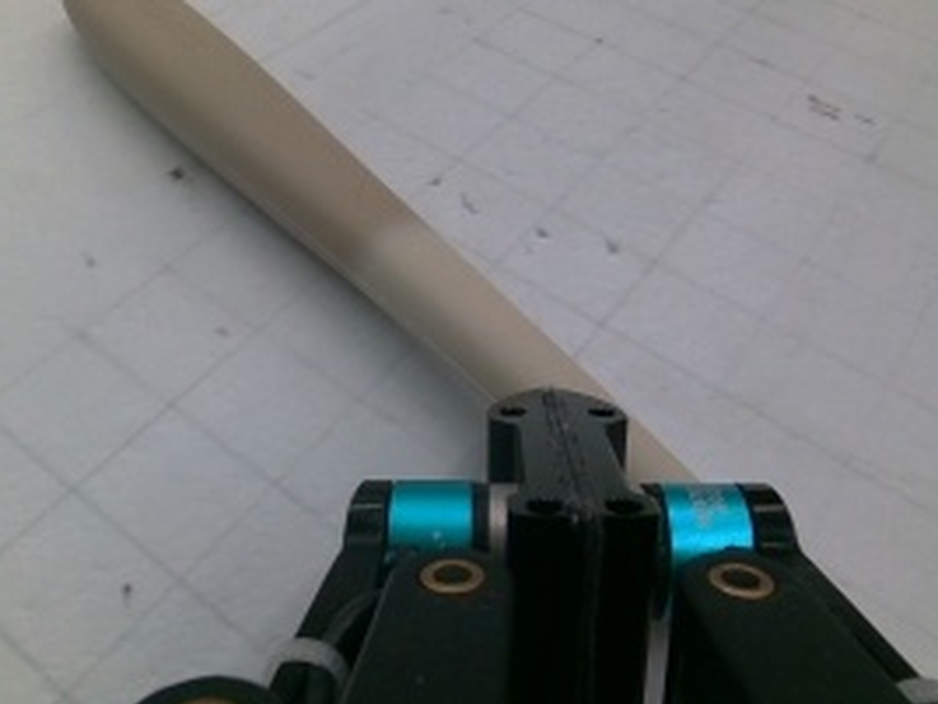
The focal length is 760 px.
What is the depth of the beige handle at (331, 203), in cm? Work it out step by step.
Physical size: about 1.7 cm
Endpoints: (300, 239), (363, 169)
Size in pixels = sqrt((363 - 300)^2 + (239 - 169)^2) = 94 px
Depth = focal length * physical size / size in pixels = 760 * 1.7 / 94 = 13.7 cm
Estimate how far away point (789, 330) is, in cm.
13.7
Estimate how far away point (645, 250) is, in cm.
14.7
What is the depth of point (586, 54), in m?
0.186
